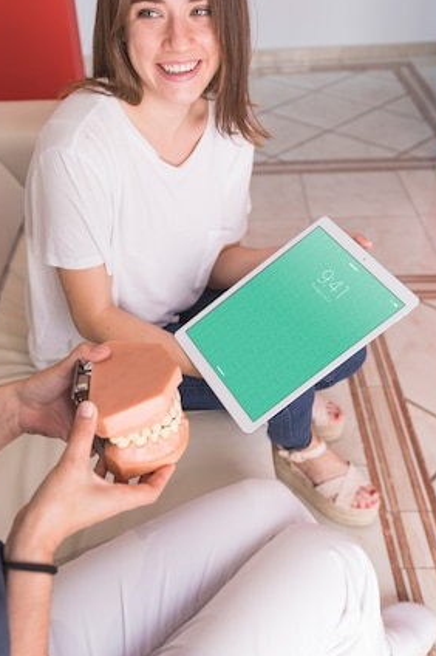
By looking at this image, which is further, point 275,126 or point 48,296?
point 275,126

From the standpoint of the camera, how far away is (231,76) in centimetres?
127

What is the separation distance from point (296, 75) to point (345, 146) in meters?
1.04

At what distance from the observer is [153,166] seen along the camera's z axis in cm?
121

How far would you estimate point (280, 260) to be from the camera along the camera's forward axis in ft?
3.68

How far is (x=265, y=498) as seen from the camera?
3.21ft

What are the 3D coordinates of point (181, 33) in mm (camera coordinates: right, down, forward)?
(-58, -466, 1135)

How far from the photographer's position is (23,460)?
3.78ft

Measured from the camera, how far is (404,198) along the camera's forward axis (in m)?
2.72

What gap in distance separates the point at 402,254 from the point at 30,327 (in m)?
1.48

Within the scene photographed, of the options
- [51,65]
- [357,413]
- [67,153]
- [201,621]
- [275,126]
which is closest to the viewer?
[201,621]

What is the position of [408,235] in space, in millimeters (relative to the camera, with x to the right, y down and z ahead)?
(674, -322, 2491)

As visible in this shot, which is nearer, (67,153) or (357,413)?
(67,153)

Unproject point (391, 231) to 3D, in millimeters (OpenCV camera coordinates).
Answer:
(622, -343, 2522)

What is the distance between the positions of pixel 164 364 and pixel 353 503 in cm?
82

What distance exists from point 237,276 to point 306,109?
2.36 metres

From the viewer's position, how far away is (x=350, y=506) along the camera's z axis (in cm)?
145

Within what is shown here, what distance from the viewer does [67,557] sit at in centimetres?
103

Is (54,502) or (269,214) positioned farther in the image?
(269,214)

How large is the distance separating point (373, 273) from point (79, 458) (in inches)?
22.7

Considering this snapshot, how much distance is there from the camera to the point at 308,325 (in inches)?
40.5

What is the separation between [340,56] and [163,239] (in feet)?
10.6

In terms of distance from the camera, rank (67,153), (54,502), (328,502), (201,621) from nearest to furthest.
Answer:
(54,502), (201,621), (67,153), (328,502)
